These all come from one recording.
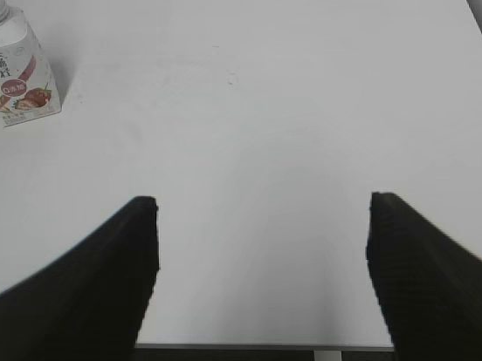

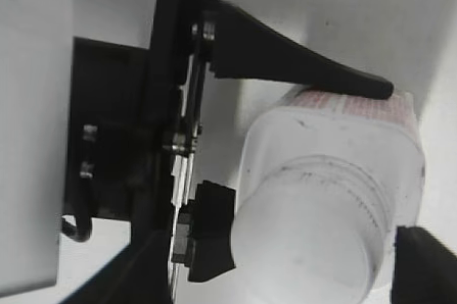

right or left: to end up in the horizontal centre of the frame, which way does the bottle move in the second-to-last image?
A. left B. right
B. right
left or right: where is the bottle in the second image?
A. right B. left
A. right
